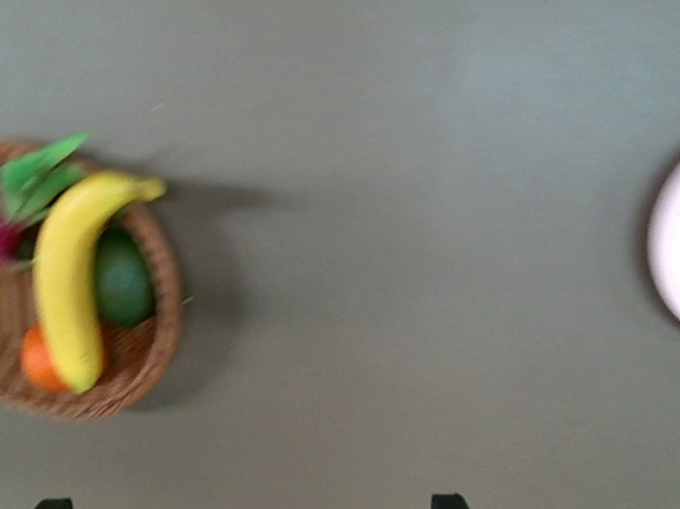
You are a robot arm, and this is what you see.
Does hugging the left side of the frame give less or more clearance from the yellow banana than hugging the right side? Less
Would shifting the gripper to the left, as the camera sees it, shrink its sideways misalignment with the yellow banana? Yes
